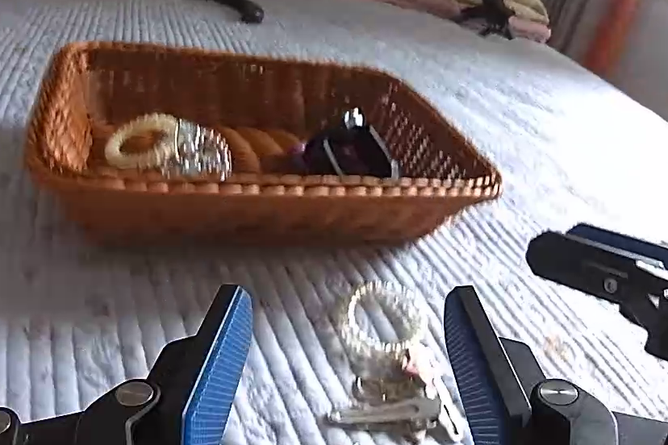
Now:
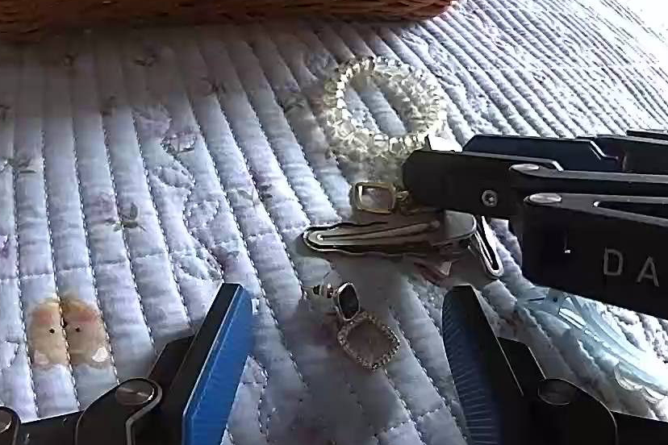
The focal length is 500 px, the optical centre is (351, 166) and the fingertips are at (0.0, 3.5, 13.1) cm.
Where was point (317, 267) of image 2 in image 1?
[336, 434]
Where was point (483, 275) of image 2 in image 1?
[447, 440]
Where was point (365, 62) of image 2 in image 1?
[370, 285]
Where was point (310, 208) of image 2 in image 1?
[331, 396]
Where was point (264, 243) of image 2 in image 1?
[301, 418]
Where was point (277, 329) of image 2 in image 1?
out of view
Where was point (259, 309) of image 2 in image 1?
out of view
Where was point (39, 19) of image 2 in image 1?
[125, 231]
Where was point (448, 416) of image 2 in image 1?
out of view
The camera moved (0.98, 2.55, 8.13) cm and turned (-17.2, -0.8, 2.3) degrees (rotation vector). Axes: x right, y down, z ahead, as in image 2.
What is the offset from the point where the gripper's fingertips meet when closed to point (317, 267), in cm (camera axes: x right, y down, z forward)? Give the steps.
Match in image 1: (336, 434)
Lens distortion: noticeable, but triangulation still works here
Without the rotation = (336, 434) rotated by (17.2, 0.8, -2.3) degrees = (351, 263)
Parallax in x = 351 − 317 = 34 px
Pixels from centre = 351 − 351 = 0 px
Depth = (focal length × move right − pixels from centre × move ahead) ÷ parallax = (500 × 0.98 − 0 × 8.13) ÷ 34 = (490 − 0) ÷ 34 = 490 ÷ 34 = 14.4 cm
Right of the camera = (x − centre x) × depth ÷ focal length = (317 − 351) × 14.4 ÷ 500 = -1.0 cm
Down from the camera = (y − centre y) × depth ÷ focal length = (267 − 166) × 14.4 ÷ 500 = 2.9 cm
Offset = (right, down, depth) − fingertips = (-1.0, 2.9, 14.4) − (0.0, 3.5, 13.1) = (-1.0, -0.6, 1.3) cm
Is that point where the fingertips would close? maybe
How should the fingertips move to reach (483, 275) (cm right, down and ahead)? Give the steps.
Match in image 1: (447, 440)
Lens distortion: too large to triangulate
Depth ≈ 15.8 cm
Right of the camera ≈ 4.4 cm
Down from the camera ≈ 3.6 cm
Offset = (right, down, depth) − fingertips = (4.4, 3.6, 15.8) − (0.0, 3.5, 13.1) = (4.4, 0.1, 2.7) cm
Is that point where the fingertips would close? no
